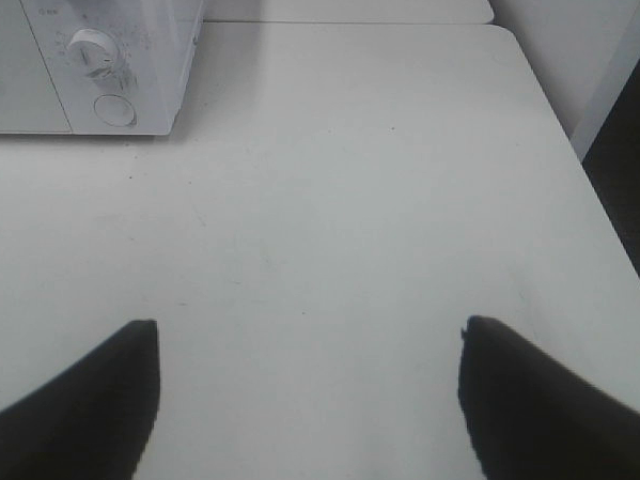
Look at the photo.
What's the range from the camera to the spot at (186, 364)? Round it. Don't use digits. thirty-eight centimetres
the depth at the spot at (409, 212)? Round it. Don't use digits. forty-seven centimetres
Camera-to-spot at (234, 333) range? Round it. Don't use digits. thirty-nine centimetres
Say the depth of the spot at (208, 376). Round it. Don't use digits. thirty-seven centimetres
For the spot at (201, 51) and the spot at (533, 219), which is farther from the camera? the spot at (201, 51)
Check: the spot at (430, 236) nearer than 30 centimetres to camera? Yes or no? no
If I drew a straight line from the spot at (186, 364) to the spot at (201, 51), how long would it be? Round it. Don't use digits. forty centimetres
